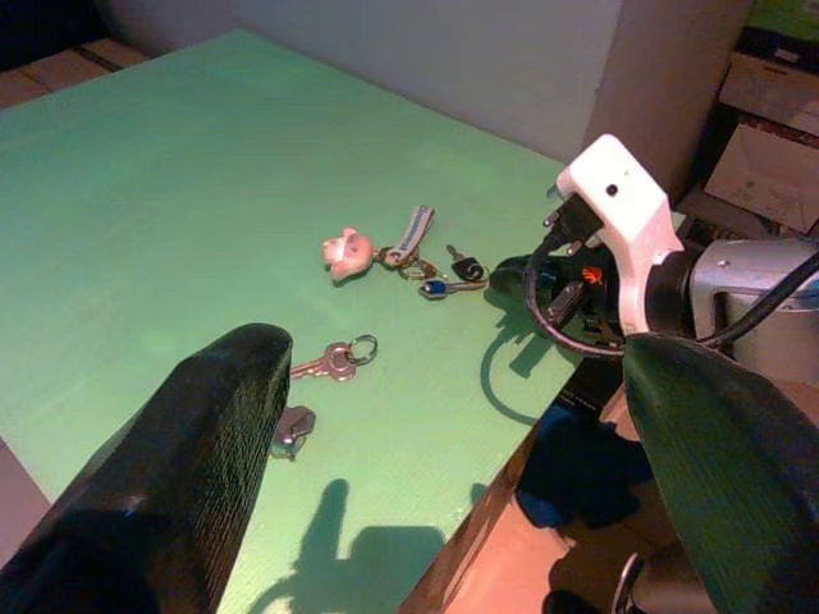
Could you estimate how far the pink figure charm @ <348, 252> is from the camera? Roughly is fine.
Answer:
375 mm.
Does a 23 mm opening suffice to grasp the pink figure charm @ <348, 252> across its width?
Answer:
No
